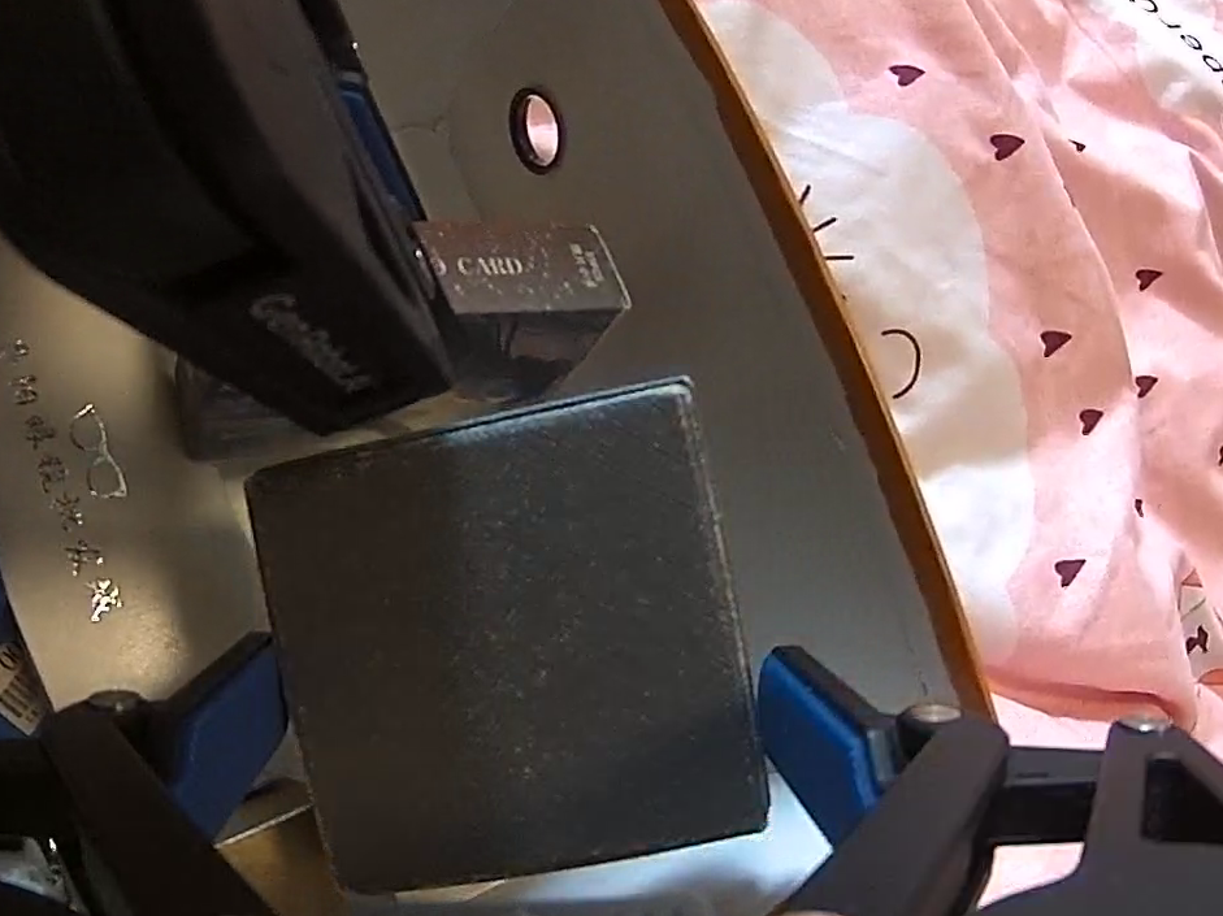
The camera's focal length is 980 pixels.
Give your best guess for how wide the dark square box is. Answer in centimetres.
I'd say 6.1 cm.

